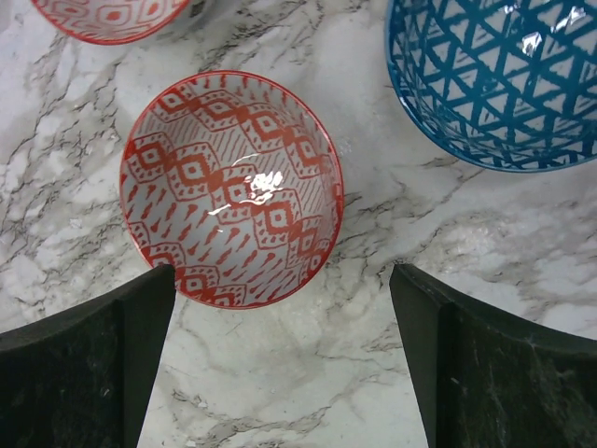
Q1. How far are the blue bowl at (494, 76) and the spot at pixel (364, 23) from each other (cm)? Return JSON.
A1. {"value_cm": 7.6}

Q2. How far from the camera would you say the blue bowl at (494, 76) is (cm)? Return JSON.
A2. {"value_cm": 18.7}

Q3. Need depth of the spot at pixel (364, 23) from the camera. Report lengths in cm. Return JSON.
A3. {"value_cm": 20.6}

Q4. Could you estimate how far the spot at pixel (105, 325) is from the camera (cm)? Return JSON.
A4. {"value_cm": 9.5}

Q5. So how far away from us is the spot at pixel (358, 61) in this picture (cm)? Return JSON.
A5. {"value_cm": 21.0}

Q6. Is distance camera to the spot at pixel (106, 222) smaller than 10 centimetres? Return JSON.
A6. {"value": false}

